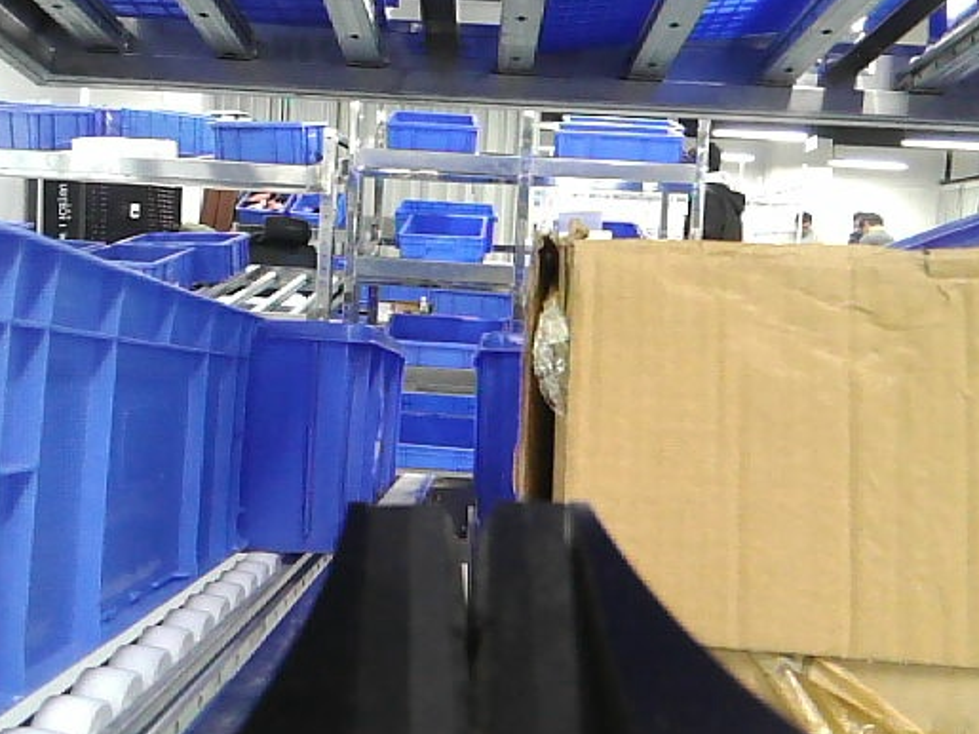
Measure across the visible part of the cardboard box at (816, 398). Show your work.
Actual size ~ 15.6 cm
Opposite edges: (814, 654), (818, 245)
Size in pixels = sqrt((818 - 814)**2 + (654 - 245)**2) = 409 px
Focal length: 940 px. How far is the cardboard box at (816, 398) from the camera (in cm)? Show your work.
Depth = focal length * actual size / size in pixels = 940 * 15.6 / 409 = 35.9 cm
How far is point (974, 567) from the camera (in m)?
0.35
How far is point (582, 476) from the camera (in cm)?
36.8
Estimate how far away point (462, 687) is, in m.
0.08
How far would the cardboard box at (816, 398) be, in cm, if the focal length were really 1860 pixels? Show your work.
Depth = focal length * actual size / size in pixels = 1860 * 15.6 / 409 = 70.9 cm
